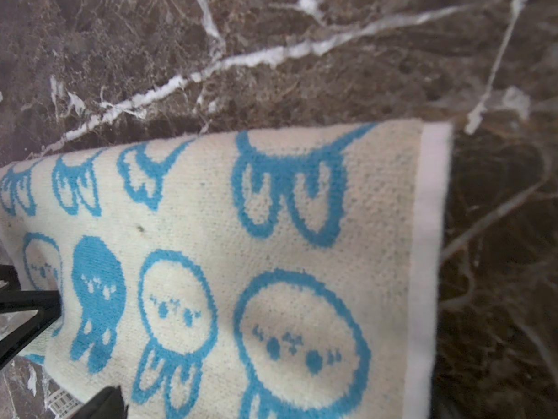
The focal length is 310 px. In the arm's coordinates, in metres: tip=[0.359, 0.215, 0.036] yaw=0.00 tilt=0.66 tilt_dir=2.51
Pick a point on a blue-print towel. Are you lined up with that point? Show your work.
Blue-print towel: at (237, 258)
Where the gripper would land if lowered vertically: (288, 379)
Gap right in the picture ≈ -0.021 m
Gap up in the picture ≈ 0.038 m
Picture right, in the arm's axes = (cos(yaw), sin(yaw)) = (cos(0.00), sin(0.00)) = (1.000, 0.000)
Picture up, in the arm's axes = (-sin(yaw), cos(yaw)) = (0.000, 1.000)
Move = gap right × picture right + gap up × picture up = -0.021 × (1.000, 0.000) + 0.038 × (0.000, 1.000) = (-0.021, 0.038) m
Target = tip + move = (0.359, 0.215) + (-0.021, 0.038) = (0.338, 0.253) m
Length of the move = √((-0.021)² + 0.038²) = 0.043 m
Lined up (within 0.02 m)? 0.043 ≥ 0.02, so no
